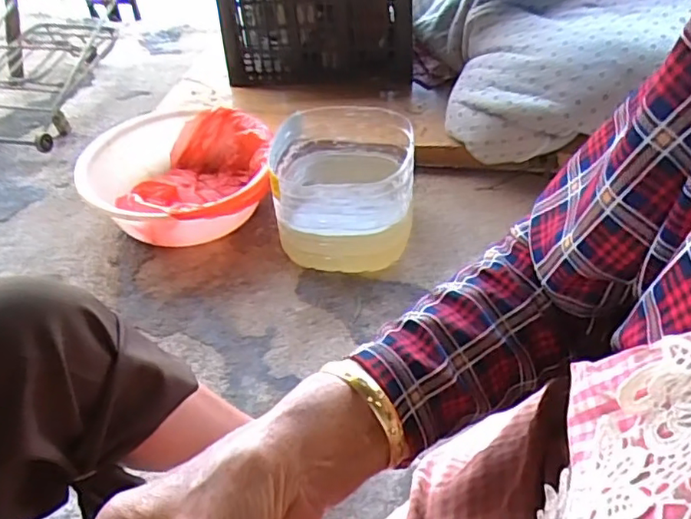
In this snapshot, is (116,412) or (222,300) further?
(222,300)

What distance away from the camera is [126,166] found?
4.186 ft

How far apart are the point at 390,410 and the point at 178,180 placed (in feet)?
3.519

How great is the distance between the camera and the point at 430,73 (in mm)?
1450

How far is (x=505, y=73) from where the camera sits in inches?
45.51

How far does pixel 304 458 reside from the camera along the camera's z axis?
0.264m

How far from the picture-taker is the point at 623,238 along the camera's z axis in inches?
11.10

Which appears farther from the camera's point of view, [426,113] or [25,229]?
[426,113]

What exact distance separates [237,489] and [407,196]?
80.5cm

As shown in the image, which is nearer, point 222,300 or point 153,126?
point 222,300

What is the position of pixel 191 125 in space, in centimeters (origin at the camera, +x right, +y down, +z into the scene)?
(-32.4, -28.2, 125.0)

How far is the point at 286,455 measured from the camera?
0.256 meters

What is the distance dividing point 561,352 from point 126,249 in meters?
0.989

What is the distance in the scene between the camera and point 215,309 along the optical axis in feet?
3.357

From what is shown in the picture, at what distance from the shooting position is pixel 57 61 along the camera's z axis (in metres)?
1.664

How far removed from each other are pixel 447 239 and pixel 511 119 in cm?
26.7

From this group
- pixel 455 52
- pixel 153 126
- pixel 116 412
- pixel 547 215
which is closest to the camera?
pixel 547 215

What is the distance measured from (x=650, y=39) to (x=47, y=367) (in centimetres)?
109.7

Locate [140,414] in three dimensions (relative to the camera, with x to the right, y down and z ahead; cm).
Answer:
(-17.6, 13.3, 51.4)

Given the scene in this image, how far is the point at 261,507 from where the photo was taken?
241 millimetres

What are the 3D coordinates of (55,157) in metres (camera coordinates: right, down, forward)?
(-0.682, -0.241, 1.411)

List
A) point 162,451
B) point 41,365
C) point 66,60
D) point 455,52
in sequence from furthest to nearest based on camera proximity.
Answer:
point 66,60 > point 455,52 > point 162,451 > point 41,365

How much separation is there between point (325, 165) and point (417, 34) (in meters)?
0.529
